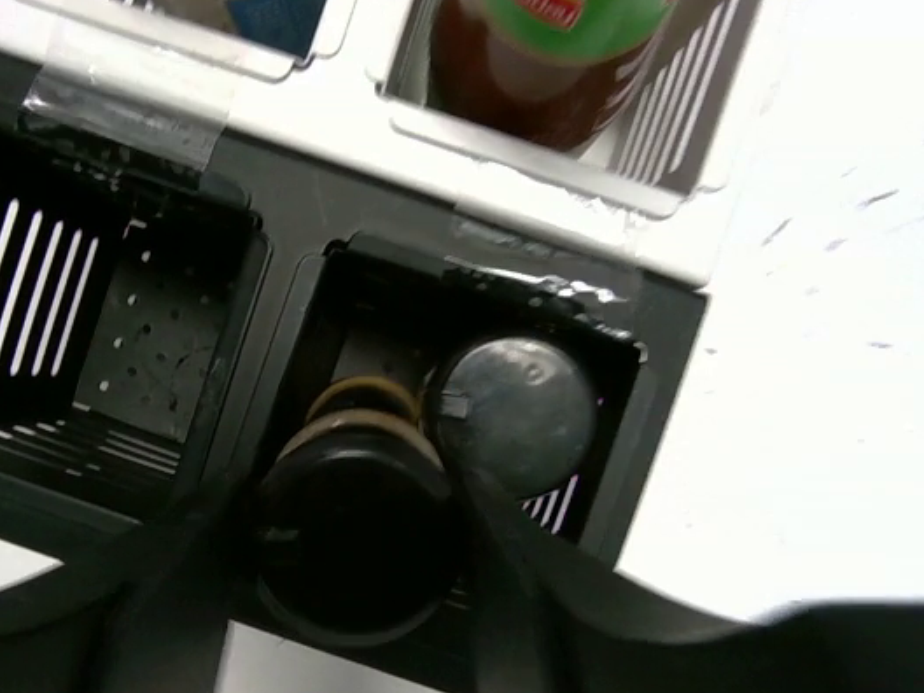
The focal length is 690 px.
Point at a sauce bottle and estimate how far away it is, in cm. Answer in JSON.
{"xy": [539, 56], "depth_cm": 13.1}
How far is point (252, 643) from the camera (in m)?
0.291
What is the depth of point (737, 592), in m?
0.287
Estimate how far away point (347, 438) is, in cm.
12.5
